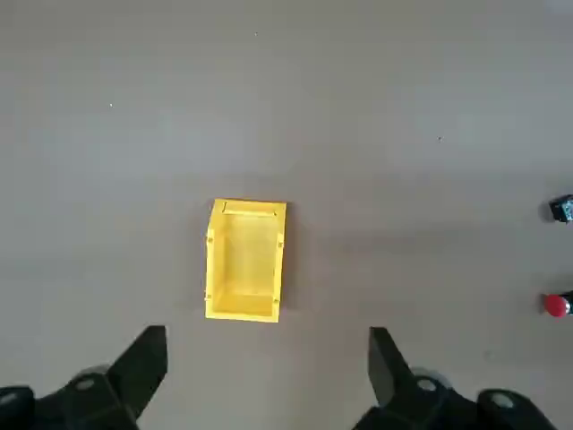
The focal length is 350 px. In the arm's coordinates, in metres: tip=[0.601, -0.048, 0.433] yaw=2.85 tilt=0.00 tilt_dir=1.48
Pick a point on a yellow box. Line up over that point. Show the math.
Yellow box: pixel (245, 232)
Going straight down, the gripper lands at: (286, 219)
Error right in the image ≈ -0.070 m
Error up in the image ≈ -0.026 m
Image right, in the arm's axes = (cos(yaw), sin(yaw)) = (cos(2.85), sin(2.85)) = (-0.958, 0.287)
Image up, in the arm's axes = (-sin(yaw), cos(yaw)) = (-0.287, -0.958)
Move = error right × image right + error up × image up = -0.070 × (-0.958, 0.287) + (-0.026) × (-0.287, -0.958) = (0.075, 0.005) m
New position = tip + move = (0.601, -0.048) + (0.075, 0.005) = (0.676, -0.043) m
Length of the move = √(0.075² + 0.005²) = 0.075 m
Lined up already (within 0.02 m)? 0.075 ≥ 0.02, so no
